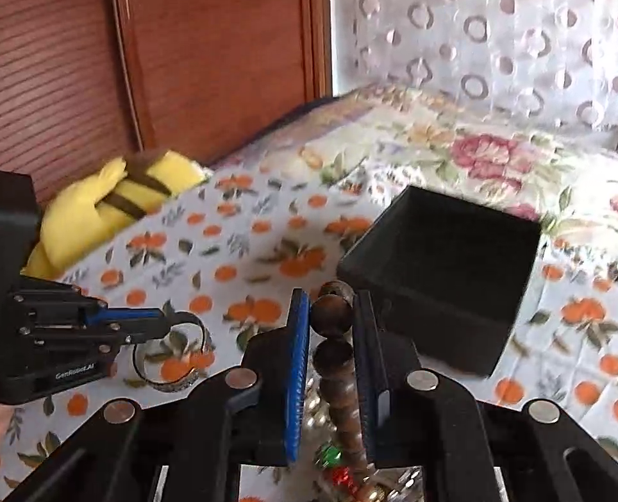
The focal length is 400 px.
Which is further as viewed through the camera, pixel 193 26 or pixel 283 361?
pixel 193 26

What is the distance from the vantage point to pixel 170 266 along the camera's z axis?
371mm

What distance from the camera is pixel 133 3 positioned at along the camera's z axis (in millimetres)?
717

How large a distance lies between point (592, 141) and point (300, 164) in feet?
5.437

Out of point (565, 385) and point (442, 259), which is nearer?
point (565, 385)

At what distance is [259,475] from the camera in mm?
214

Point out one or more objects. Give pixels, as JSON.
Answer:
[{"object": "dark bead bracelet", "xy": [336, 349]}]

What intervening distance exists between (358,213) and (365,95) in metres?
1.109

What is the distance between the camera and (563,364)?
0.243 metres

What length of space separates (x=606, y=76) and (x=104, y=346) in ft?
7.031

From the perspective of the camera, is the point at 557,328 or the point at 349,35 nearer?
the point at 557,328

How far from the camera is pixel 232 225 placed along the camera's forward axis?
0.416 metres

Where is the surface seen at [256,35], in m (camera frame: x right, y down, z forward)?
(-0.170, -0.651, 1.071)

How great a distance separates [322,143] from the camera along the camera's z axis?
3.467 feet

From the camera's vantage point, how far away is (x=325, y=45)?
2124 mm

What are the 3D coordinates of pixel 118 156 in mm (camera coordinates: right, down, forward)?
(-487, -227, 898)

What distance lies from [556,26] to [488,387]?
1955 millimetres

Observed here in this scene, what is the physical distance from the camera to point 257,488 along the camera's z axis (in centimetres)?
20.8
